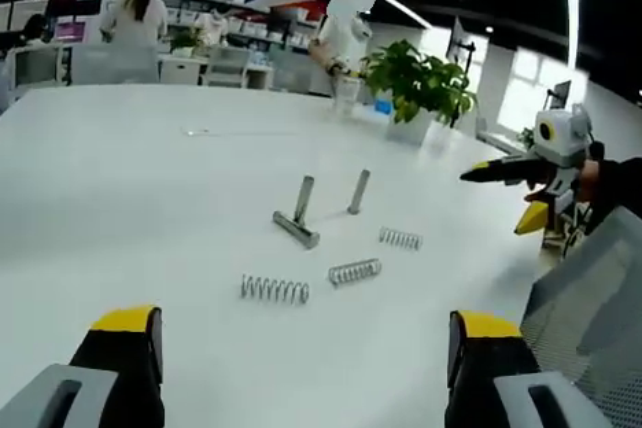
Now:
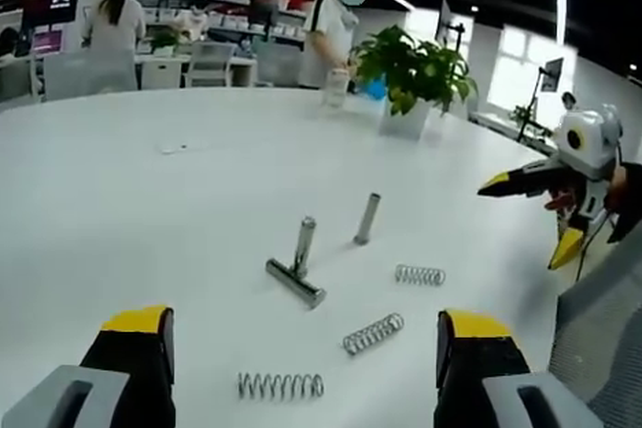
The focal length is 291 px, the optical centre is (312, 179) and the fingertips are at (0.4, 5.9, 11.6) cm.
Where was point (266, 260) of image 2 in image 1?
[273, 212]
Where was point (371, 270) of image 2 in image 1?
[359, 232]
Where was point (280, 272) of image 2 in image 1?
[283, 220]
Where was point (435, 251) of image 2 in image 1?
[419, 225]
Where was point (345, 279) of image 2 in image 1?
[336, 235]
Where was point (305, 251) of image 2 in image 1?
[304, 207]
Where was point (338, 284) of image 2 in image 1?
[330, 237]
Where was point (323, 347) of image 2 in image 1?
[313, 276]
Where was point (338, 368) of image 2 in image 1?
[323, 294]
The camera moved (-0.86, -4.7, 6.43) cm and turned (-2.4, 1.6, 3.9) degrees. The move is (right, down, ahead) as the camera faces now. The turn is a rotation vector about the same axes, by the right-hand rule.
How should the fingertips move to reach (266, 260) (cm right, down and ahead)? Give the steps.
Match in image 1: (273, 212)
Lens distortion: small
Corrected for the turn = (273, 212) rotated by (2.4, -1.6, -3.9) degrees = (267, 203)
Disparity in y = 203 − 260 = -57 px
Pixels from centre = 203 − 179 = 24 px
Depth = (focal length × move down − pixels from centre × move ahead) / disparity = (291 × (-4.7) − 24 × 6.43) / (-57) = (-1367.7 − 154.32) / (-57) = -1522.02 / (-57) = 26.7 cm
Right of the camera ≈ -4.3 cm
Down from the camera ≈ 7.7 cm
Offset = (right, down, depth) − fingertips = (-4.3, 7.7, 26.7) − (0.4, 5.9, 11.6) = (-4.7, 1.8, 15.1) cm
Would the fingertips close on that exact spot? no
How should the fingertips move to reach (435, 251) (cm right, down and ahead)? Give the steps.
Match in image 1: (419, 225)
Lens distortion: too large to triangulate
Depth ≈ 32.0 cm
Right of the camera ≈ 14.8 cm
Down from the camera ≈ 8.7 cm
Offset = (right, down, depth) − fingertips = (14.8, 8.7, 32.0) − (0.4, 5.9, 11.6) = (14.4, 2.8, 20.4) cm
Would the fingertips close on that exact spot? no
